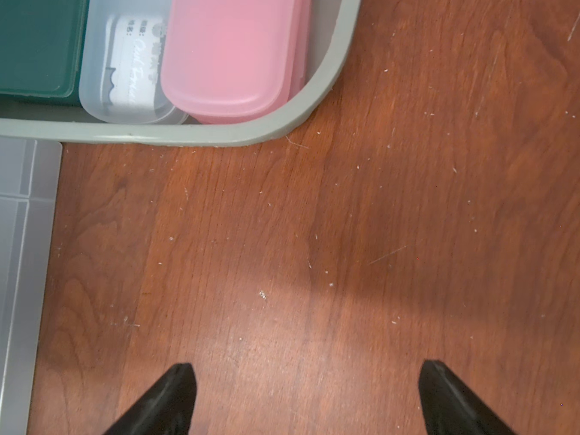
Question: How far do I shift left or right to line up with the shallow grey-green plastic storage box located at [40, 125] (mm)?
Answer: 138 millimetres left.

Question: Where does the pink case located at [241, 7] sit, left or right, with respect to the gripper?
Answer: Left.

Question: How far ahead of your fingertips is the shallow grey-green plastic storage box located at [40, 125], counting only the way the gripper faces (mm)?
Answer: Approx. 86 millimetres.

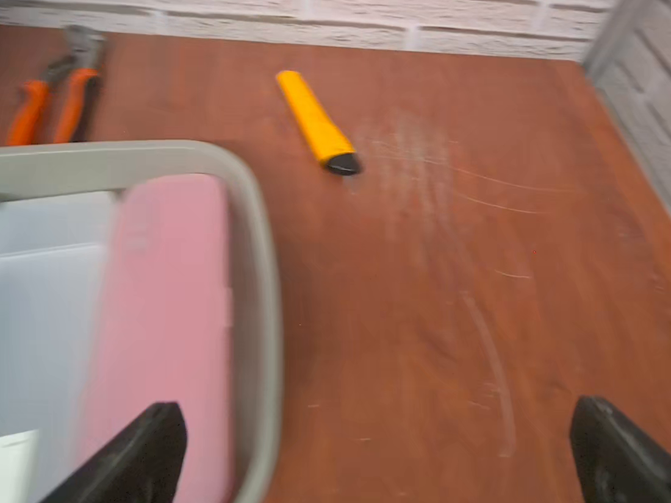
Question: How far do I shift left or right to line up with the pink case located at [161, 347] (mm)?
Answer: 137 millimetres left.

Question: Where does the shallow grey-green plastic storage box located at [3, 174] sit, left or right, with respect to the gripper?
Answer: Left.

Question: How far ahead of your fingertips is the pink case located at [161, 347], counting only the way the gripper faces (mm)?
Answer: Approx. 122 millimetres.

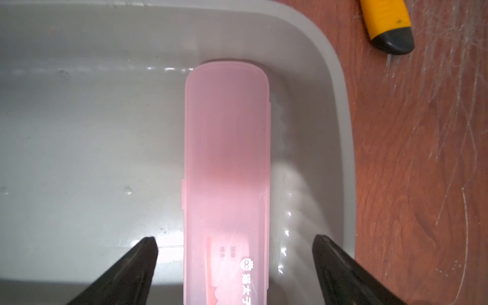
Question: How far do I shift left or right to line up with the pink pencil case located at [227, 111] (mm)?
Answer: 8 millimetres left.

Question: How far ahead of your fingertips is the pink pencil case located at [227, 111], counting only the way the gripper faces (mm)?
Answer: Approx. 64 millimetres.

